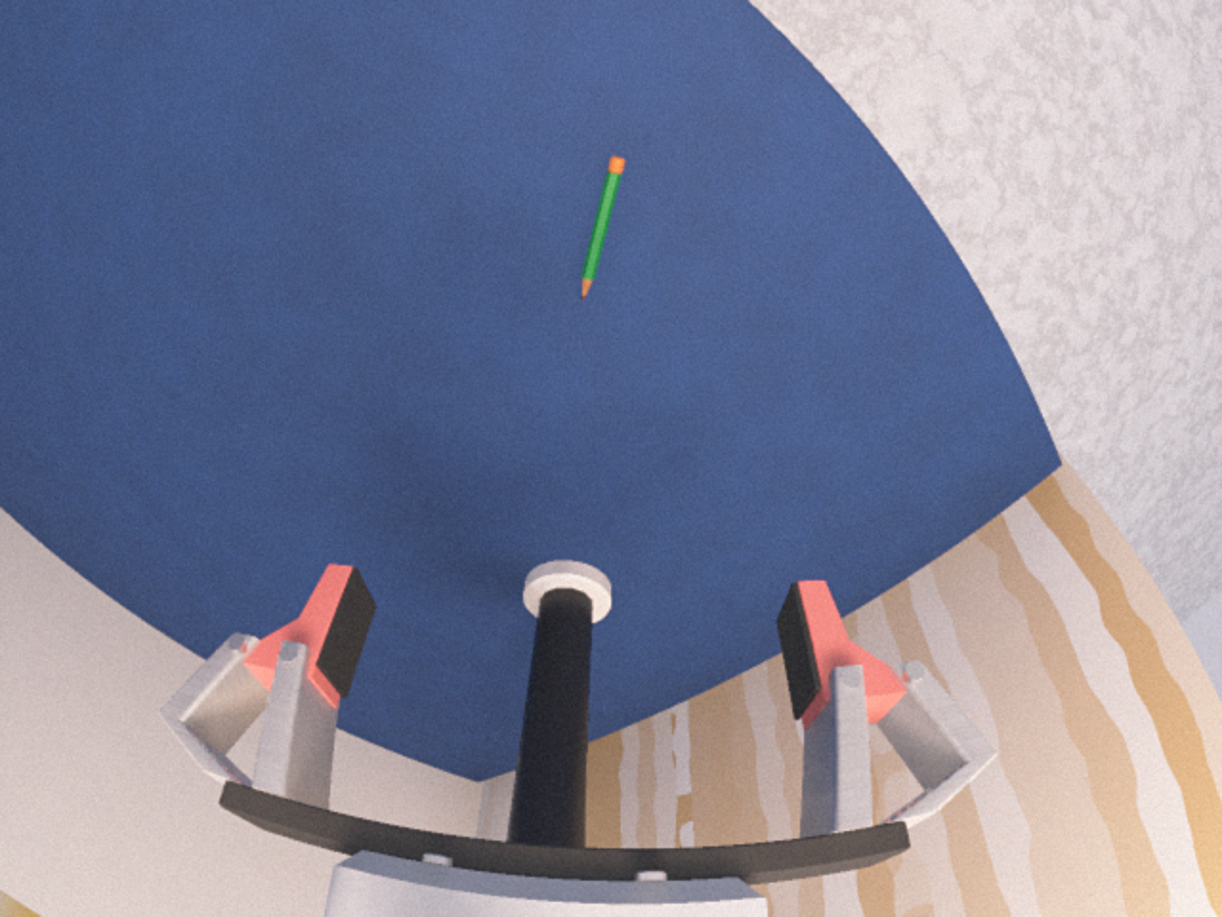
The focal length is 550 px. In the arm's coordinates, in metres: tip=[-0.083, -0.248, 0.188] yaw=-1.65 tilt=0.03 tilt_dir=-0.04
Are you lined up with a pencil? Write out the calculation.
Pencil: at (602, 222)
Spot straight below the gripper: (605, 248)
Gap right in the image ≈ -0.003 m
Gap up in the image ≈ 0.020 m
Image right, in the arm's axes = (cos(yaw), sin(yaw)) = (cos(-1.65), sin(-1.65)) = (-0.079, -0.997)
Image up, in the arm's axes = (-sin(yaw), cos(yaw)) = (0.997, -0.079)
Move = gap right × image right + gap up × image up = -0.003 × (-0.079, -0.997) + 0.020 × (0.997, -0.079) = (0.020, 0.001) m
New position = tip + move = (-0.083, -0.248) + (0.020, 0.001) = (-0.063, -0.247) m
Distance to move = √(0.020² + 0.001²) = 0.02002 m
Lined up (within 0.02 m)? 0.02002 ≥ 0.02, so no
